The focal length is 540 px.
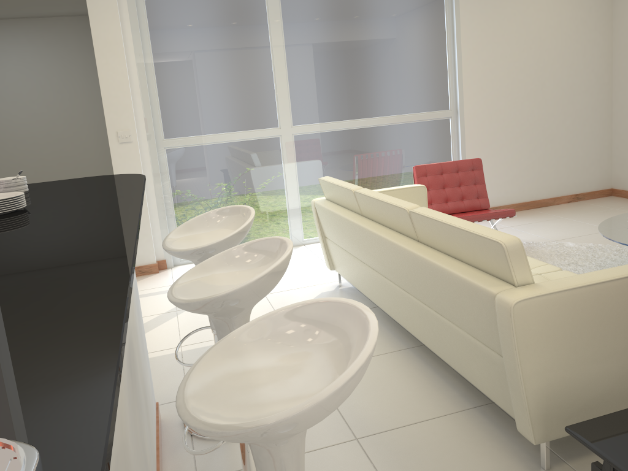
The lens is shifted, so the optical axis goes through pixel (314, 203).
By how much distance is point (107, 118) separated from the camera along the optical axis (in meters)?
4.98

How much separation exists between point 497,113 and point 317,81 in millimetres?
2150

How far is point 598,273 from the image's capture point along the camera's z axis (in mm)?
2052

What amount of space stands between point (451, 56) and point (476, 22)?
0.46 metres

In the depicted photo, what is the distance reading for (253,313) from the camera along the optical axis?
4.02 metres

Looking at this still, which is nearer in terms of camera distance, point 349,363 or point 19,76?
point 349,363

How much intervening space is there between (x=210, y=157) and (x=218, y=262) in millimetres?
3543

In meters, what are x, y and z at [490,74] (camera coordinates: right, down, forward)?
(2.00, -1.45, 6.13)

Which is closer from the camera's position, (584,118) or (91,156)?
(584,118)

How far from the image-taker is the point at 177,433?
2577mm

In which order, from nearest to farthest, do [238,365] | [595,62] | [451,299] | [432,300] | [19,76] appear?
[238,365] < [451,299] < [432,300] < [595,62] < [19,76]

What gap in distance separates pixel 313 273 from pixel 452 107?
264 centimetres

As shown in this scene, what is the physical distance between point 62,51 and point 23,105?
3.44 ft

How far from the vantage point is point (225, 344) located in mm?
1317

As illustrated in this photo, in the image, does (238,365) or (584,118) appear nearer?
(238,365)

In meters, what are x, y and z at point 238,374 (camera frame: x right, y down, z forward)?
(-0.17, 0.39, 1.22)

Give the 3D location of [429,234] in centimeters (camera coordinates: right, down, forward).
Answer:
(55, 15, 258)

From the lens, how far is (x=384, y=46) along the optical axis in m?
5.79

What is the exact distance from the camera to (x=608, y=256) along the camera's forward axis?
14.8 feet

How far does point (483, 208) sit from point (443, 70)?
1.73 meters

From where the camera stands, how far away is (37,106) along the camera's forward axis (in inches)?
337

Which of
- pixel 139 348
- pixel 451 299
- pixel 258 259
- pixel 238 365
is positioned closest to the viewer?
pixel 238 365

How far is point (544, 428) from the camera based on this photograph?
2.01 metres
